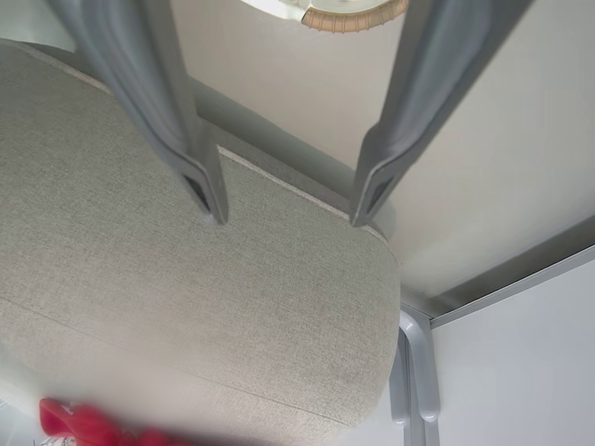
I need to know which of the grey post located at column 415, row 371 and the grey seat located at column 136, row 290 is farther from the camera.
The grey post
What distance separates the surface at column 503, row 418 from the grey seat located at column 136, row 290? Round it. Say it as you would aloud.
Forty-nine centimetres
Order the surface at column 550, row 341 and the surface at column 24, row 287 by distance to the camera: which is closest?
The surface at column 24, row 287
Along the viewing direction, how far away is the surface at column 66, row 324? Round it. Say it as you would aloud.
Twenty-one centimetres
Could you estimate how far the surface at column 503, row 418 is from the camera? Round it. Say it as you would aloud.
Thirty-nine centimetres
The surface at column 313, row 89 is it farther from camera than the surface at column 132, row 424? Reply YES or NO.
YES
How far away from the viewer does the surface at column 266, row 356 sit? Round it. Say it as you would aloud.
Twenty-four centimetres
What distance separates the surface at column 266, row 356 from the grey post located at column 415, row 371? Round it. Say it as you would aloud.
Forty-two centimetres
